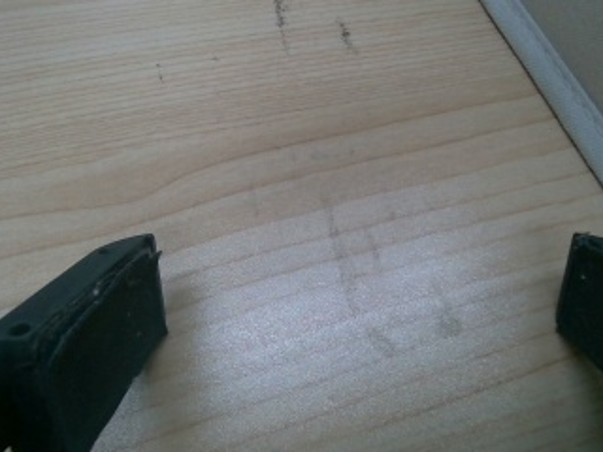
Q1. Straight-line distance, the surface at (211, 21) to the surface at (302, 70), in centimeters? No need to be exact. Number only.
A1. 4

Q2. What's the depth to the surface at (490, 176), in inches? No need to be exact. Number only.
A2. 4

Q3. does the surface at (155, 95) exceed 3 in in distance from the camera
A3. yes

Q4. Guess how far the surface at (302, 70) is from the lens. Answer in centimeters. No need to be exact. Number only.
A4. 13

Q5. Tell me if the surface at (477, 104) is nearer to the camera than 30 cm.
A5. yes

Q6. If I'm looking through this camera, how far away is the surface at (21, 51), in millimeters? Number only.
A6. 138

